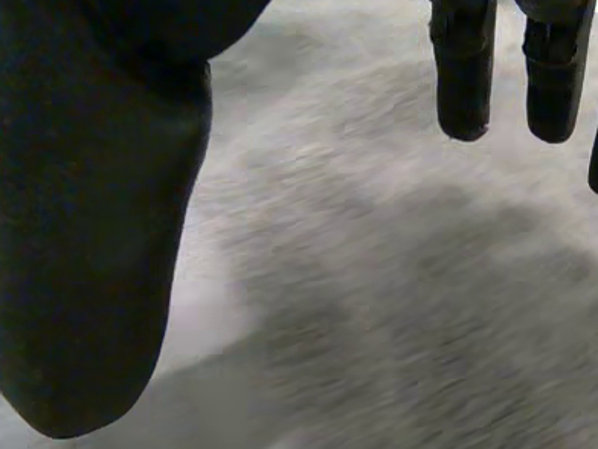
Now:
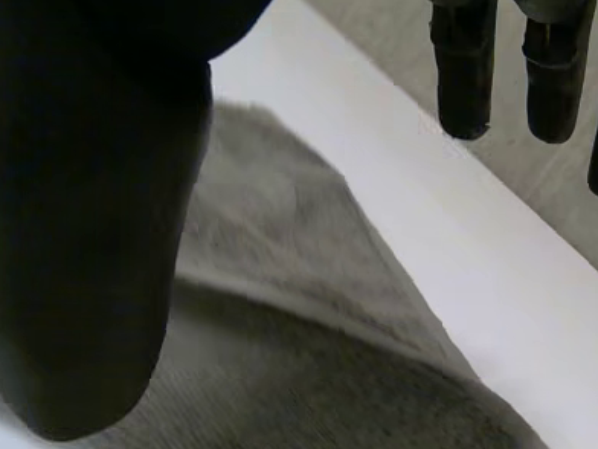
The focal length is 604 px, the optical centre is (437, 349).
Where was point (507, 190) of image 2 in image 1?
out of view
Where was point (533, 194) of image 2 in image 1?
out of view
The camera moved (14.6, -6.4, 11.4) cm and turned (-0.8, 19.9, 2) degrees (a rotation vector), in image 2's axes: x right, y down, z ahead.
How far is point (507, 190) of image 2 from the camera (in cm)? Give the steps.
Same point in image 1: out of view, so can't triangulate
Estimated depth ≈ 61.4 cm
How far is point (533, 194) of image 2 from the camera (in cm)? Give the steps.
Same point in image 1: out of view, so can't triangulate
Estimated depth ≈ 61.7 cm
